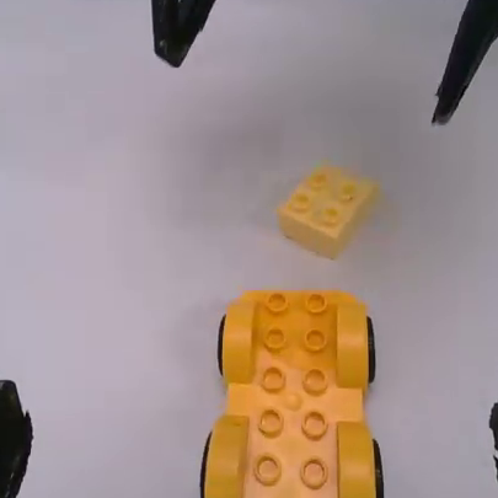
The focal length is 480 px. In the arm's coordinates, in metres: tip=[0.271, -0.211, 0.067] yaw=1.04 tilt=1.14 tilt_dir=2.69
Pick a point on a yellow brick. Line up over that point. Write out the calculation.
Yellow brick: at (327, 210)
Where the gripper would land: (297, 492)
Error right in the image: about 0.022 m
Error up in the image: about 0.118 m
Image right, in the arm's axes = (cos(yaw), sin(yaw)) = (cos(1.04), sin(1.04)) = (0.506, 0.862)
Image up, in the arm's axes = (-sin(yaw), cos(yaw)) = (-0.862, 0.506)
Move = error right * image right + error up * image up = 0.022 * (0.506, 0.862) + 0.118 * (-0.862, 0.506) = (-0.091, 0.079) m
Goal = tip + move = (0.271, -0.211) + (-0.091, 0.079) = (0.180, -0.132) m
Distance to move = sqrt((-0.091)^2 + 0.079^2) = 0.121 m
Already lined up (within 0.02 m)? 0.121 >= 0.02, so no
